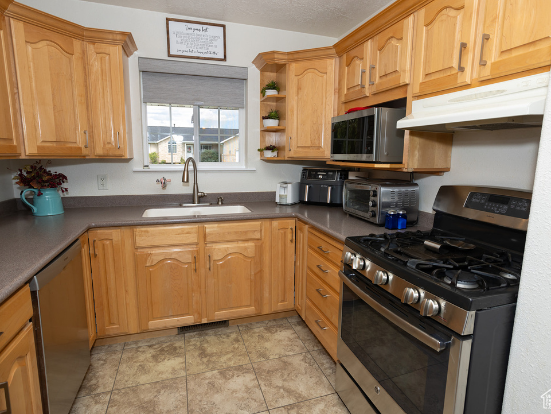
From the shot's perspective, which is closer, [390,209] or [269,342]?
[390,209]

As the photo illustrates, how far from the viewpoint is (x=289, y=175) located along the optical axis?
3.05 m

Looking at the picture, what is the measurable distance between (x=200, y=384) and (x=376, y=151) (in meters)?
1.72

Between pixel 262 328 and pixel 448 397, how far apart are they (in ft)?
5.19

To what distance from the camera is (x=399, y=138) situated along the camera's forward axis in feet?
6.16

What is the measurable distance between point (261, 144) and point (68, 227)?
166 centimetres

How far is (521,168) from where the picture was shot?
4.84ft

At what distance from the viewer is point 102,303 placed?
6.88 feet

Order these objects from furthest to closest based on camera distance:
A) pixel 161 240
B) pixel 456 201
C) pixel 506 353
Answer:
pixel 161 240 → pixel 456 201 → pixel 506 353

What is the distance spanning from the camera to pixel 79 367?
169 centimetres

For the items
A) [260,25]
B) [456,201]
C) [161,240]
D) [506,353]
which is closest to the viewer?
[506,353]

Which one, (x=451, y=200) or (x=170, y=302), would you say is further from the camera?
(x=170, y=302)

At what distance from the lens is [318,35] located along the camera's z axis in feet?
9.72

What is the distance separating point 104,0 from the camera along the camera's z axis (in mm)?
2338

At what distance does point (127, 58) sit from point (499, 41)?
2.42 metres

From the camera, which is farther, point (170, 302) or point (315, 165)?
point (315, 165)

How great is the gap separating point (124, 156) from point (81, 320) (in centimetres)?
114

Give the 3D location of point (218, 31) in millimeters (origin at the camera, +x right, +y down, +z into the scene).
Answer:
(-484, -1477, 2657)

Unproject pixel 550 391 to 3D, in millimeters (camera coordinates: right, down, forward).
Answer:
(782, 525, 907)

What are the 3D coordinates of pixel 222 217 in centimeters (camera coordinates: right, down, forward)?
(-38, 7, 223)

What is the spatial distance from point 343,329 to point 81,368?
4.76 ft

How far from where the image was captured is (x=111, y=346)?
7.24ft

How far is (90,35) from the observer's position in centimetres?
212
